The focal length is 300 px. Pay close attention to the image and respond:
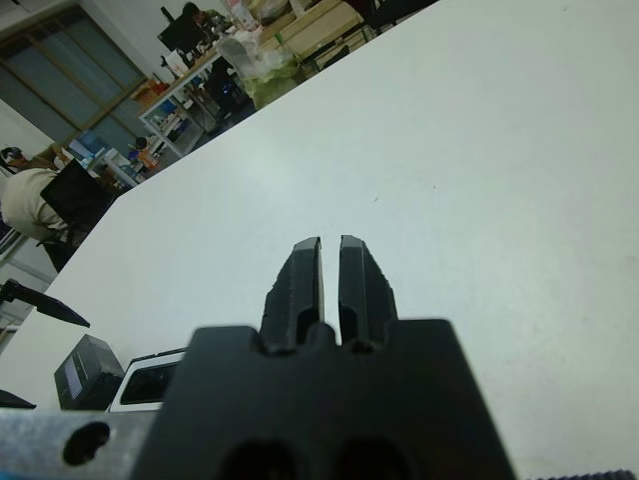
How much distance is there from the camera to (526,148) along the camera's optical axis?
0.20 meters

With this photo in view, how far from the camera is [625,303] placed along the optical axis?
125 mm

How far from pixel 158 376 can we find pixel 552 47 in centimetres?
42.7

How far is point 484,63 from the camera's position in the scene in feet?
0.94

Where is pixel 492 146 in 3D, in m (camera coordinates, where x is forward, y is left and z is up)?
(0.219, -0.120, 0.081)

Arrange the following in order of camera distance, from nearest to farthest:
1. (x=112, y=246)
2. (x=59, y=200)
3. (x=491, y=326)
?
(x=491, y=326)
(x=112, y=246)
(x=59, y=200)

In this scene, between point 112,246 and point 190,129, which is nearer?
point 112,246

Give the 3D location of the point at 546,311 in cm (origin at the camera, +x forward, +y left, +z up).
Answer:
(14.0, -10.3, -2.6)

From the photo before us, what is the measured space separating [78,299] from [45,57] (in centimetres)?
553.8

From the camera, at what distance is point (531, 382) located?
0.13 meters

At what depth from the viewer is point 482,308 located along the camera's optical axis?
0.511ft

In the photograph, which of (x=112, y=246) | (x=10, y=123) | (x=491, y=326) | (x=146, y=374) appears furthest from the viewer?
(x=10, y=123)

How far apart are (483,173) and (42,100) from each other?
5760 millimetres

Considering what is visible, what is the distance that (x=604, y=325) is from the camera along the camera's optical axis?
124 millimetres

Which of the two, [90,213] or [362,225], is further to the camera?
[90,213]

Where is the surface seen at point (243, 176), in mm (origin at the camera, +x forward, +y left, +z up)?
(449, 131, 122)

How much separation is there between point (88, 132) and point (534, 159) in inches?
222.38

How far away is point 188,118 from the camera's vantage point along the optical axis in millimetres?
4192

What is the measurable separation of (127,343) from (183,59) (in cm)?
378.3

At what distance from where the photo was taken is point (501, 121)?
22.9cm

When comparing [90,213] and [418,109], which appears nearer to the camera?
[418,109]

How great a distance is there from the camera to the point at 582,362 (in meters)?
0.12

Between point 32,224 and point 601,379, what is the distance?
2.84m
